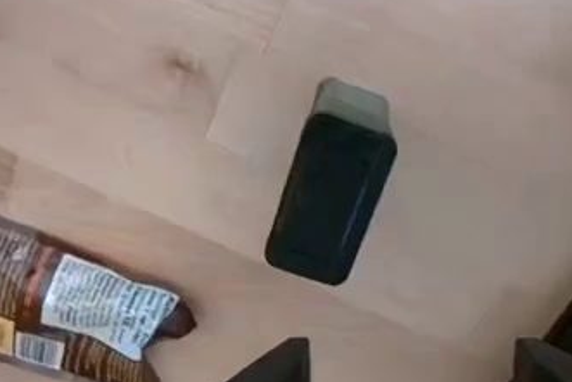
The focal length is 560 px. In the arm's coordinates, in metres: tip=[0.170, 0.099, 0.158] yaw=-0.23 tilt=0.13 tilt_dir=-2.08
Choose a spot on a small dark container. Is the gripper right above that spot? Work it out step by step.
Small dark container: pixel (330, 182)
Where the gripper would land: (396, 134)
Offset right in the image ≈ -0.024 m
Offset up in the image ≈ 0.005 m, ignoring height (the point only appears below the landing spot because of the viewpoint)
Image right, in the arm's axes = (cos(yaw), sin(yaw)) = (cos(-0.23), sin(-0.23)) = (0.974, -0.228)
Image up, in the arm's axes = (-sin(yaw), cos(yaw)) = (0.228, 0.974)
Move = offset right · image right + offset up · image up = -0.024 · (0.974, -0.228) + 0.005 · (0.228, 0.974) = (-0.022, 0.010) m
Target = tip + move = (0.170, 0.099) + (-0.022, 0.010) = (0.148, 0.109) m
Distance to move = √((-0.022)² + 0.010²) = 0.024 m
Lined up (within 0.02 m)? 0.024 ≥ 0.02, so no
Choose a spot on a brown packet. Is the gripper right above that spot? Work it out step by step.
Brown packet: pixel (64, 318)
Where the gripper would land: (396, 134)
Offset right in the image ≈ -0.167 m
Offset up in the image ≈ -0.090 m
Image right, in the arm's axes = (cos(yaw), sin(yaw)) = (cos(-0.23), sin(-0.23)) = (0.974, -0.228)
Image up, in the arm's axes = (-sin(yaw), cos(yaw)) = (0.228, 0.974)
Move = offset right · image right + offset up · image up = -0.167 · (0.974, -0.228) + (-0.090) · (0.228, 0.974) = (-0.183, -0.050) m
Target = tip + move = (0.170, 0.099) + (-0.183, -0.050) = (-0.013, 0.049) m
Distance to move = √((-0.183)² + (-0.050)²) = 0.190 m
Lined up (within 0.02 m)? 0.190 ≥ 0.02, so no
